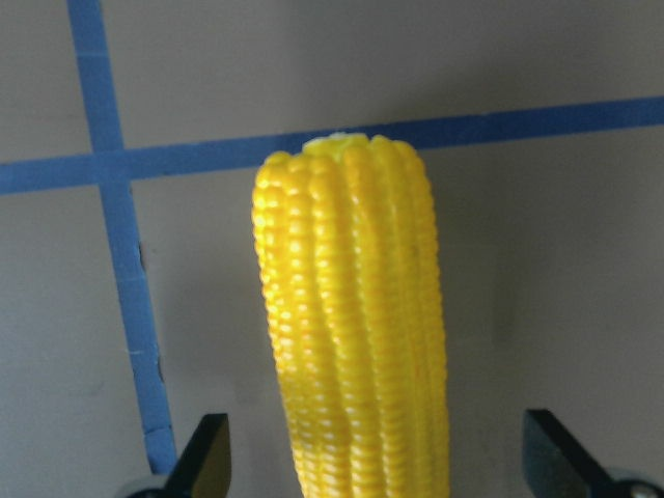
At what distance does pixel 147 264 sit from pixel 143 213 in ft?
0.056

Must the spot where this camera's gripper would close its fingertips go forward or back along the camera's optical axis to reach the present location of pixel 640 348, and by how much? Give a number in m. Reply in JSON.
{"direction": "forward", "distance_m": 0.021}

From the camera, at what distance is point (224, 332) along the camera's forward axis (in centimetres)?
16.7

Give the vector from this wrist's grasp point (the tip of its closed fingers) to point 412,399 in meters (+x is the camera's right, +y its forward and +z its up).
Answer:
(0.008, -0.032, 0.018)

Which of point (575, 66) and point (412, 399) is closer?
point (412, 399)

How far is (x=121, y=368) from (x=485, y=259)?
13.2cm

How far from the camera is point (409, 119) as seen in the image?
0.160m

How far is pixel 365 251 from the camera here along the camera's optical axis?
4.66 inches

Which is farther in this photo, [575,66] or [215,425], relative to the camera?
[575,66]

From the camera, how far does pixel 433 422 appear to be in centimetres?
13.5

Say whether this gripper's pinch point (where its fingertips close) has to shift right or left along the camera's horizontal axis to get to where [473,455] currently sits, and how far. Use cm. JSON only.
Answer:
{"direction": "right", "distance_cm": 4.0}

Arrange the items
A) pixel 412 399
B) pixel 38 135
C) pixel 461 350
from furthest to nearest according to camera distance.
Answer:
pixel 461 350 → pixel 38 135 → pixel 412 399

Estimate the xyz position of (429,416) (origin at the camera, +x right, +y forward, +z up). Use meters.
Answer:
(0.026, 0.133, -0.047)

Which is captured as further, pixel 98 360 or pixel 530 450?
pixel 98 360

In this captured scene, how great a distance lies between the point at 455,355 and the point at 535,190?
0.215 ft

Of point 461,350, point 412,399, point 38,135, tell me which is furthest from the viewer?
point 461,350

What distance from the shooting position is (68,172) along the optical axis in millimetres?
154

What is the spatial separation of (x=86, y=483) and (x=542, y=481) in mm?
153

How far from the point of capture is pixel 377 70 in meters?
0.157

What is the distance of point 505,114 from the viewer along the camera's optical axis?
0.533ft

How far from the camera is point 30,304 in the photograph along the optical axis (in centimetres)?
15.9

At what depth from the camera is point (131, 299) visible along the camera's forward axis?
16.2cm

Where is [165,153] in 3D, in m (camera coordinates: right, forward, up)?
(-0.055, 0.155, 0.031)

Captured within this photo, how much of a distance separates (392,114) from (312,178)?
0.056m

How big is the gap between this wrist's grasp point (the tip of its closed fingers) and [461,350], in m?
0.043

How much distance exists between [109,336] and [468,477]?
142 millimetres

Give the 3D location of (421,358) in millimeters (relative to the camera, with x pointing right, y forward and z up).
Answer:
(23, 129, -30)
